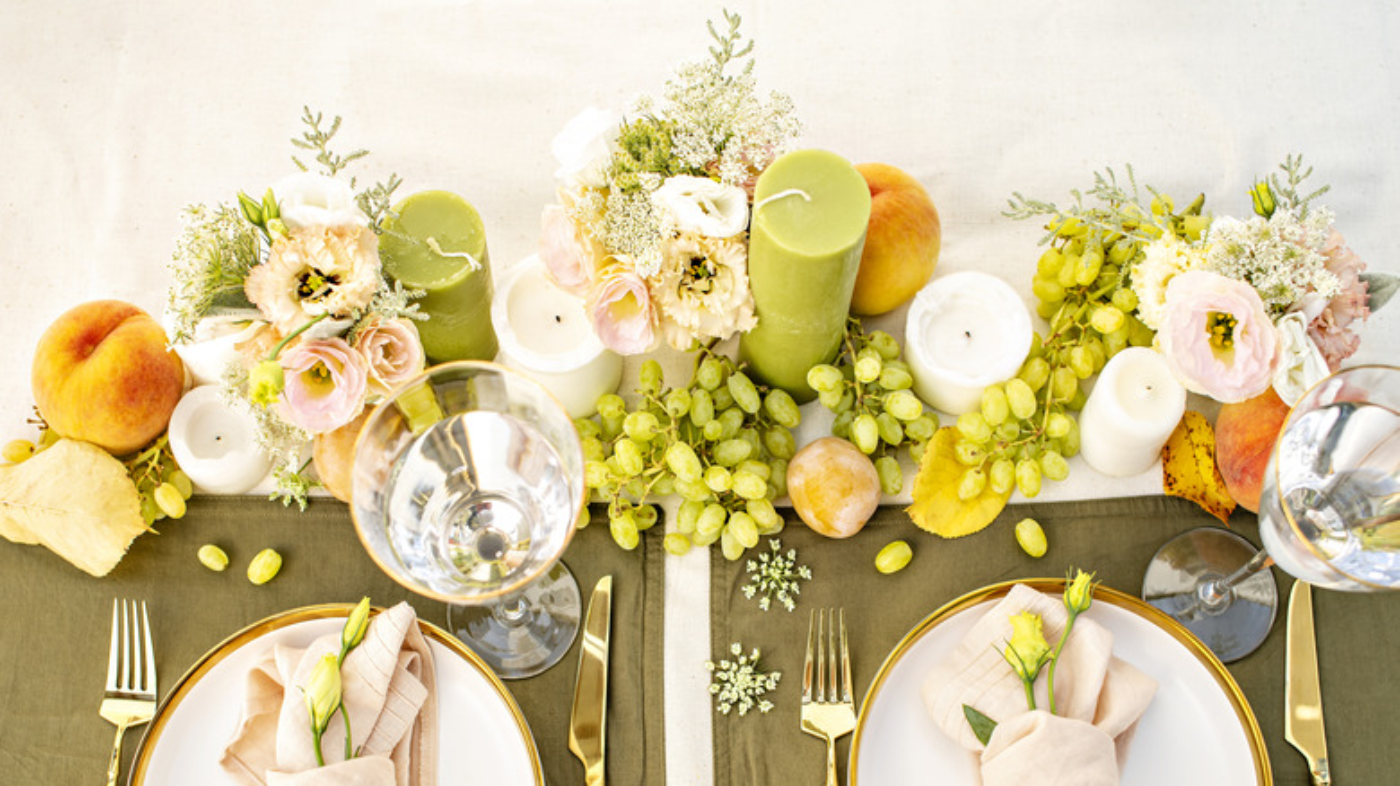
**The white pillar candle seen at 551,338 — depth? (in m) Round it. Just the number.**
0.71

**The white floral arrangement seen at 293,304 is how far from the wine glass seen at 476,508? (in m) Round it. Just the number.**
0.14

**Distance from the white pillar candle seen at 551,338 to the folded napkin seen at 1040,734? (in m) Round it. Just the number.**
0.33

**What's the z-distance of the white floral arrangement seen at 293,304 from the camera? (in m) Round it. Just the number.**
0.64

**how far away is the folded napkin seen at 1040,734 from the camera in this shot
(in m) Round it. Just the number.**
0.62

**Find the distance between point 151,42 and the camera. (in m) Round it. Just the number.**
0.86

